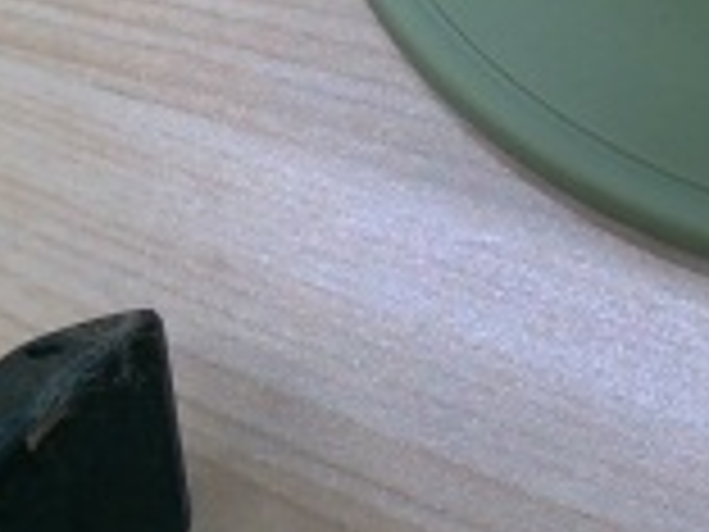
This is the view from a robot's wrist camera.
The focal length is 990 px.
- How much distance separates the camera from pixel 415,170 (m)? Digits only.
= 0.116
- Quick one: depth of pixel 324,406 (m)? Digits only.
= 0.104
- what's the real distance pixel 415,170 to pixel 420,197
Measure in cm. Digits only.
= 0.4
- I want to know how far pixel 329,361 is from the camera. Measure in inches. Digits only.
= 4.2
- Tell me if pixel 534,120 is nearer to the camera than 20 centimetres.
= Yes
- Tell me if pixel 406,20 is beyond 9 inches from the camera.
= No
